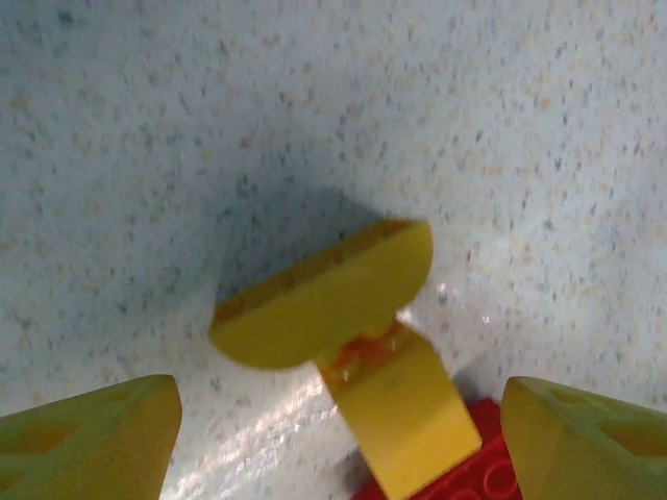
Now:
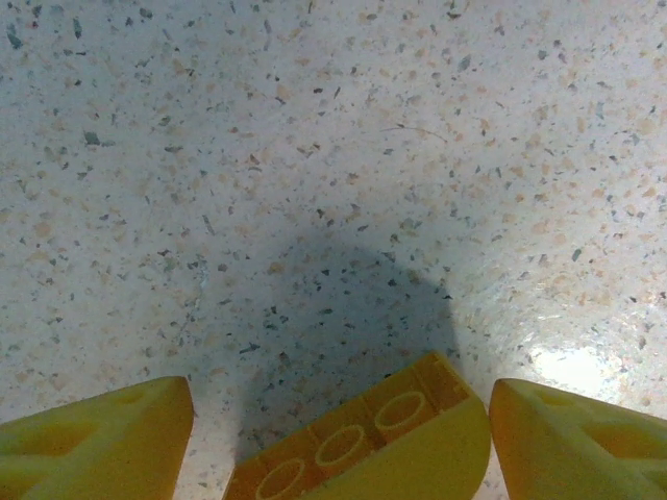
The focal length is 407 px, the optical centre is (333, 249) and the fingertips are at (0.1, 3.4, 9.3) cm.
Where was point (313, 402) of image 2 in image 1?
[281, 258]
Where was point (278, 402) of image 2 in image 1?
[251, 260]
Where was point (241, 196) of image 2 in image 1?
[213, 79]
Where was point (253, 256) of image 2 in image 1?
[225, 132]
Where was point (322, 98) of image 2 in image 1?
out of view
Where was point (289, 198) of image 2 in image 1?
[255, 82]
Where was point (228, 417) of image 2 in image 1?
[208, 274]
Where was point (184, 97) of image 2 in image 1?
out of view
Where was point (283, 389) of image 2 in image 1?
[255, 248]
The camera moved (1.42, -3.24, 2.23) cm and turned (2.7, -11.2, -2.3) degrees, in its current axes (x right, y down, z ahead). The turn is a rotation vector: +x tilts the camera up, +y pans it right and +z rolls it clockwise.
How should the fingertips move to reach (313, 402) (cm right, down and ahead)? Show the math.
Match in image 1: (281, 258)
Lens distortion: small
Corrected for the turn = (281, 258) rotated by (-2.7, 11.2, 2.3) degrees = (360, 277)
Parallax in y = 277 − 402 = -125 px
Pixels from centre = 277 − 249 = 28 px
Depth = (focal length × move down − pixels from centre × move ahead) / parallax = (407 × (-3.24) − 28 × 2.23) / (-125) = (-1318.68 − 62.44) / (-125) = -1381.12 / (-125) = 11.0 cm
Right of the camera = (x − centre x) × depth / focal length = (313 − 333) × 11.0 / 407 = -0.5 cm
Down from the camera = (y − centre y) × depth / focal length = (402 − 249) × 11.0 / 407 = 4.1 cm
Offset = (right, down, depth) − fingertips = (-0.5, 4.1, 11.0) − (0.1, 3.4, 9.3) = (-0.6, 0.7, 1.7) cm
Between the fingers? maybe
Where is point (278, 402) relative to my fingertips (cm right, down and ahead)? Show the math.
Match in image 1: (251, 260)
Lens distortion: small
Corrected for the turn = (251, 260) rotated by (-2.7, 11.2, 2.3) degrees = (331, 277)
Parallax in y = 277 − 402 = -125 px
Pixels from centre = 277 − 249 = 28 px
Depth = (focal length × move down − pixels from centre × move ahead) / parallax = (407 × (-3.24) − 28 × 2.23) / (-125) = (-1318.68 − 62.44) / (-125) = -1381.12 / (-125) = 11.0 cm
Right of the camera = (x − centre x) × depth / focal length = (278 − 333) × 11.0 / 407 = -1.5 cm
Down from the camera = (y − centre y) × depth / focal length = (402 − 249) × 11.0 / 407 = 4.1 cm
Offset = (right, down, depth) − fingertips = (-1.5, 4.1, 11.0) − (0.1, 3.4, 9.3) = (-1.6, 0.7, 1.7) cm
Between the fingers? maybe
